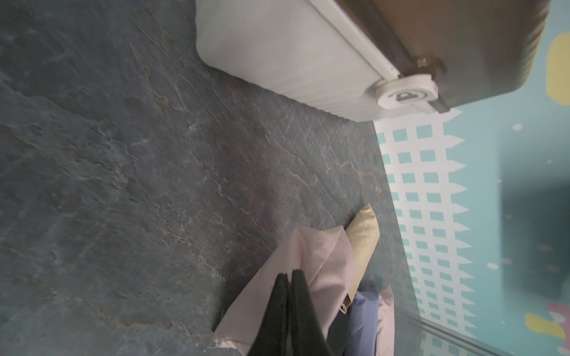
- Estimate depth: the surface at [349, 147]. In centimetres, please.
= 38.3
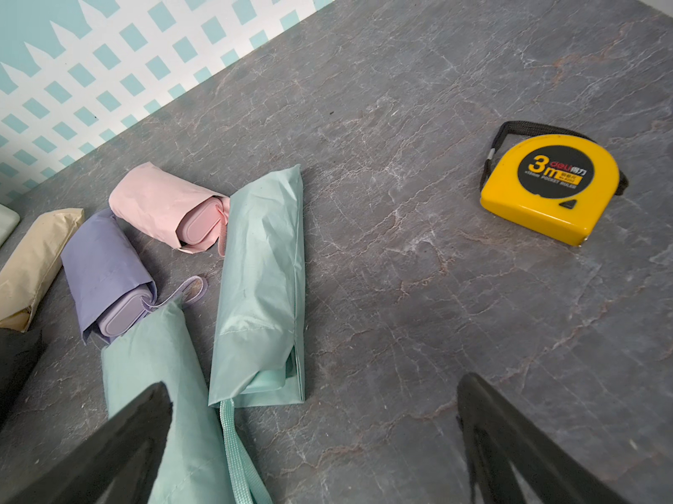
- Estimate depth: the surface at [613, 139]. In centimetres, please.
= 20.4
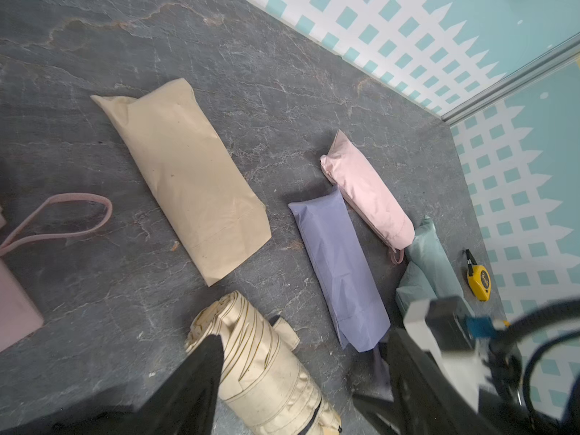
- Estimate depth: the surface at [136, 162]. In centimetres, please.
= 20.0
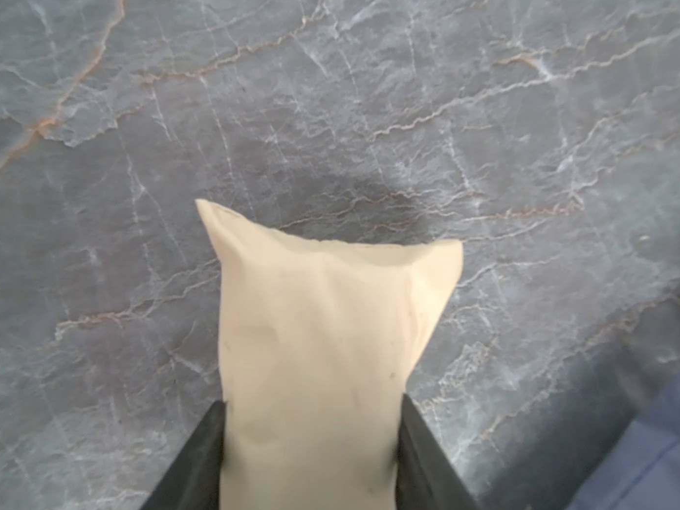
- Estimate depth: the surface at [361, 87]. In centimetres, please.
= 11.9
